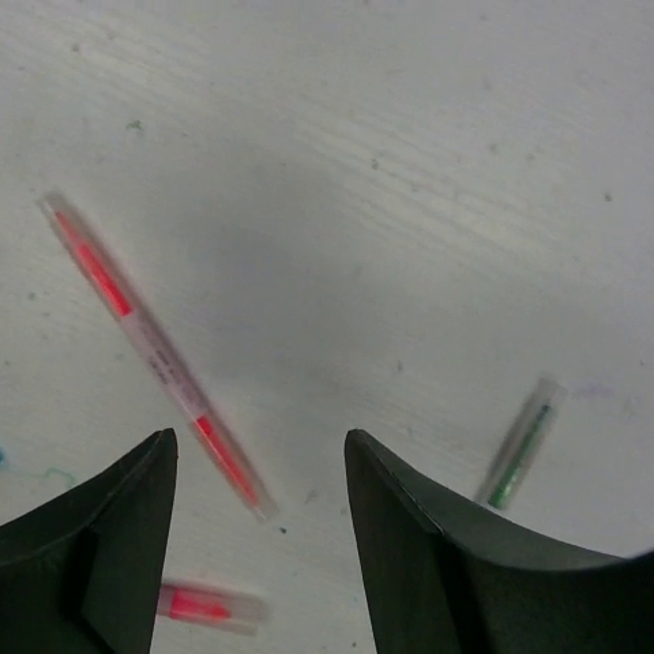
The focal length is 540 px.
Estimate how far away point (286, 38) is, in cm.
17.8
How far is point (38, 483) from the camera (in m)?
0.231
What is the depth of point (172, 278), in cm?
20.3
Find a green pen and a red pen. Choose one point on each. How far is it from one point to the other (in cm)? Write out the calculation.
Green pen: pixel (522, 442), depth ≈ 20.8 cm
Red pen: pixel (160, 354), depth ≈ 21.0 cm
Difference across the image ≈ 14.6 cm
Depth difference = 21.0 - 20.8 = 0.2 cm
Distance = sqrt(difference across the image^2 + depth difference^2) = sqrt(14.6^2 + 0.2^2) = 14.6 cm
